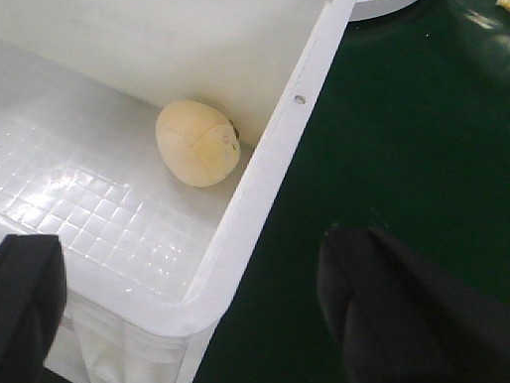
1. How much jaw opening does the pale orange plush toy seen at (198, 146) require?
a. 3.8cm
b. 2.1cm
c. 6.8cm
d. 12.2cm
c.
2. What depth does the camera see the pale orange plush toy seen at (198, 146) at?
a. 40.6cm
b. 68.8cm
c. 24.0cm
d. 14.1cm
a.
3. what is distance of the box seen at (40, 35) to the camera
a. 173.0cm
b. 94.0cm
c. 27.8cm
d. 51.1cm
d.
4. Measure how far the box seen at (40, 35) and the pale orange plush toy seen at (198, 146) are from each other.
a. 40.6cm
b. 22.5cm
b.
